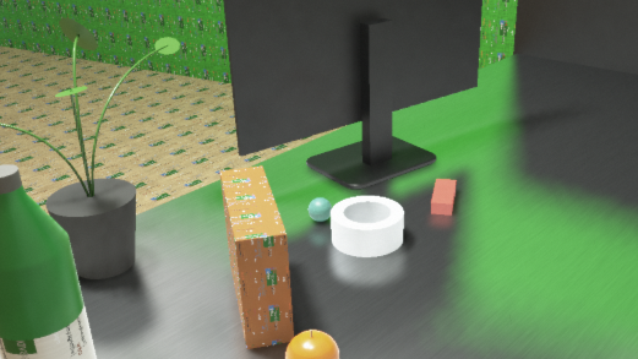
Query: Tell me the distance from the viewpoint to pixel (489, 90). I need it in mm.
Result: 1793 millimetres.
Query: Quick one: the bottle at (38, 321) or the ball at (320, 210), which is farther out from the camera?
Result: The ball.
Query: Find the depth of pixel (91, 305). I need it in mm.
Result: 1004 millimetres.
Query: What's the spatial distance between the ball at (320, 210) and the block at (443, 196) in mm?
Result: 217 millimetres.
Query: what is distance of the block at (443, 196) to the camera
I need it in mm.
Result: 1217 millimetres.
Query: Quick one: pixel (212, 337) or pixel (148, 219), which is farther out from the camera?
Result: Pixel (148, 219).
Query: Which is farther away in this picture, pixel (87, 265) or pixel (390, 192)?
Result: Pixel (390, 192).
